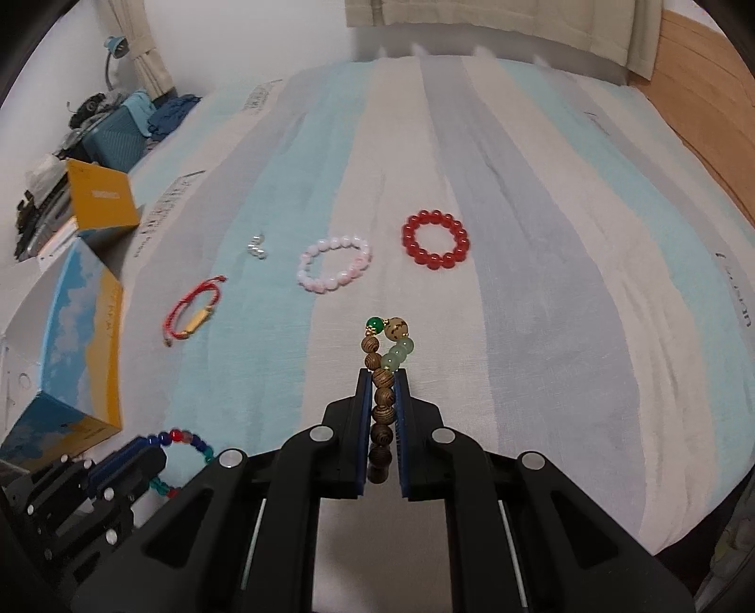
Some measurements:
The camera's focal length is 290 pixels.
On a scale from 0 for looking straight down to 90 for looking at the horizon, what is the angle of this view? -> 33°.
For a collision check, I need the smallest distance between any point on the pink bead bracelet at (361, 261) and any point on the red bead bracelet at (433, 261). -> 35 mm.
